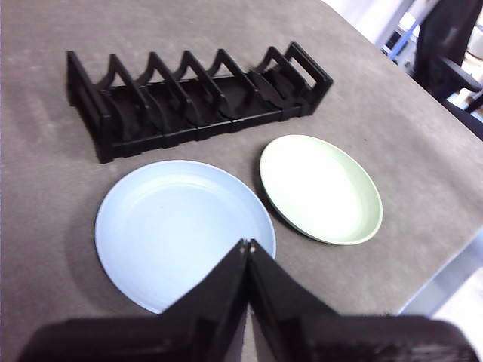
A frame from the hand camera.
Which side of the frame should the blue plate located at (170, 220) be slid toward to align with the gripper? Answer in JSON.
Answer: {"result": "right"}
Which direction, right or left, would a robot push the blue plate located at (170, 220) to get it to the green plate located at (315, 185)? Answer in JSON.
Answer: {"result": "right"}
